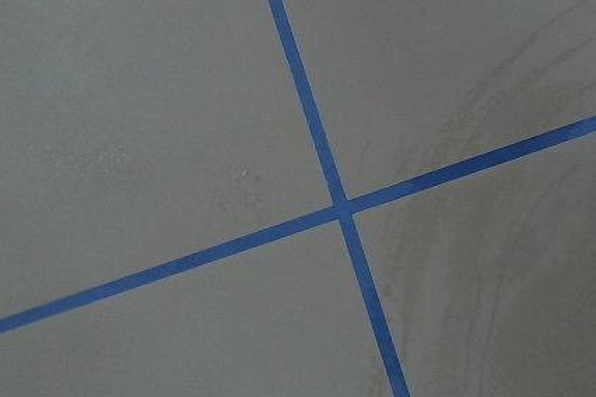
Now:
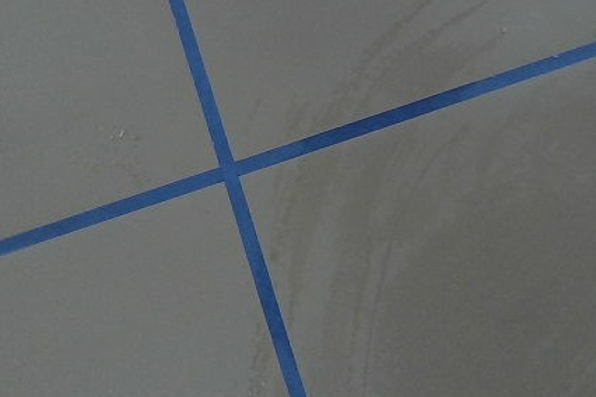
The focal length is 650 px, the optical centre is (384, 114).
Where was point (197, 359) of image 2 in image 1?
[316, 390]
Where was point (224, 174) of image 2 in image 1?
[338, 211]
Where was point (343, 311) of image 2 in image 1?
[455, 347]
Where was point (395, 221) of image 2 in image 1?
[504, 259]
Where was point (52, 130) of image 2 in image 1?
[182, 171]
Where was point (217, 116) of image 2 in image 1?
[331, 157]
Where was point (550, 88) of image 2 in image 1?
out of view
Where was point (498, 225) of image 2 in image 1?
out of view
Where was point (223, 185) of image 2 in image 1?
[337, 222]
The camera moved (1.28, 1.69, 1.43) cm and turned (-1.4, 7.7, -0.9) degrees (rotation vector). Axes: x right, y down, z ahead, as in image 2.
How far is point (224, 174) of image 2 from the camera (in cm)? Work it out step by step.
Same point in image 1: (338, 211)
Lens distortion: small
Without the rotation = (338, 211) rotated by (1.4, -7.7, 0.9) degrees = (248, 195)
Disparity in x = 248 − 224 = 24 px
Pixels from centre = 248 − 384 = -136 px
Depth = (focal length × move right − pixels from centre × move ahead) ÷ disparity = (650 × 1.28 − (-136) × 1.43) ÷ 24 = (832 − (-194.48)) ÷ 24 = 1026.48 ÷ 24 = 42.8 cm
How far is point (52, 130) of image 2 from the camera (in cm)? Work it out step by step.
Same point in image 1: (182, 171)
Lens distortion: small
Without the rotation = (182, 171) rotated by (1.4, -7.7, 0.9) degrees = (81, 154)
Disparity in x = 81 − 52 = 29 px
Pixels from centre = 81 − 384 = -303 px
Depth = (focal length × move right − pixels from centre × move ahead) ÷ disparity = (650 × 1.28 − (-303) × 1.43) ÷ 29 = (832 − (-433.29)) ÷ 29 = 1265.29 ÷ 29 = 43.6 cm
